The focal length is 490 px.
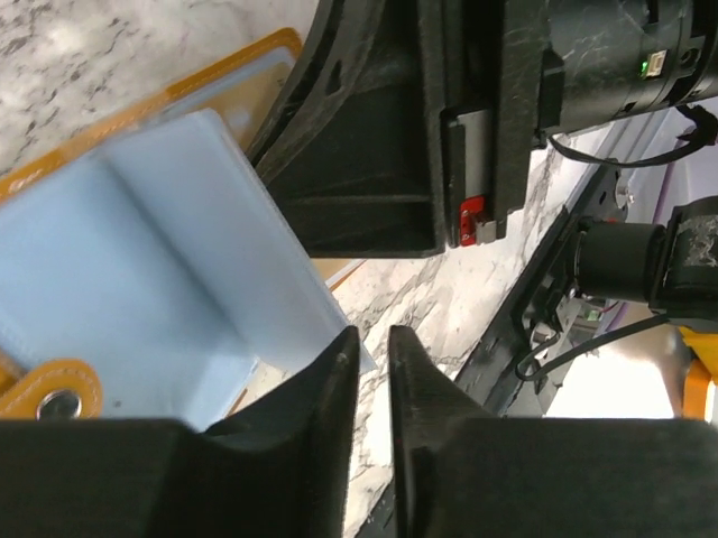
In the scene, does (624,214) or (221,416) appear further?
(624,214)

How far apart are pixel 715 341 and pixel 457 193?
0.681 meters

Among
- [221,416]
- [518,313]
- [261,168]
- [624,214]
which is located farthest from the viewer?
[624,214]

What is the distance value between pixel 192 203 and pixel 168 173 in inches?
0.41

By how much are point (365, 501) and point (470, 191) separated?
0.633 feet

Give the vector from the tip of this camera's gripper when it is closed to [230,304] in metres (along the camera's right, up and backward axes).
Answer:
(-0.050, 0.008, -0.028)

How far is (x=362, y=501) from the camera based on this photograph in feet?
0.853

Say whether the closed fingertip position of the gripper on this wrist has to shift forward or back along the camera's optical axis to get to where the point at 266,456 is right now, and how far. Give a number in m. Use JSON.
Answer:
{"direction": "back", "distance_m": 0.105}

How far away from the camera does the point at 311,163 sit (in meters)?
0.149

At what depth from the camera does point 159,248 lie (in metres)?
0.167

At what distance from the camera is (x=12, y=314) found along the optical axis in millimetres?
143

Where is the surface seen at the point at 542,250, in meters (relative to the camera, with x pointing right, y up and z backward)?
(0.139, 0.014, -0.358)

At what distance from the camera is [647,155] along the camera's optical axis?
0.481 m

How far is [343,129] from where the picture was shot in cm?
14.2

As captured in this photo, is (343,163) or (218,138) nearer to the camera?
(218,138)

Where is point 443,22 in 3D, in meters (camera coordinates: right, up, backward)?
(0.020, 0.058, -0.114)

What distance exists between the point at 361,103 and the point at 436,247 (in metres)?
0.051

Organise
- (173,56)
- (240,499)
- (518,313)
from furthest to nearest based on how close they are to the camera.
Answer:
1. (518,313)
2. (173,56)
3. (240,499)

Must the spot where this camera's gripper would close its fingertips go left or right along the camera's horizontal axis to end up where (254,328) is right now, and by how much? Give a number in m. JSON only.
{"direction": "left", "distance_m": 0.043}

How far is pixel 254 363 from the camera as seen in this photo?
20.0 centimetres

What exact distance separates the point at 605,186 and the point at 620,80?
313 mm

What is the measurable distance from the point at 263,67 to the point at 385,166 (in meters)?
0.075

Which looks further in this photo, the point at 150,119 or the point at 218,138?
the point at 150,119

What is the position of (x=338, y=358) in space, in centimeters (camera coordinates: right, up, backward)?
(-0.5, -2.1, -11.3)

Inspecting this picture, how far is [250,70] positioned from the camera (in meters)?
0.188

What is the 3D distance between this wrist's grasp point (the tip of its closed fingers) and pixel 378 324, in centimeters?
10.3

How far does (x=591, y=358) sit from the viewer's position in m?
0.448
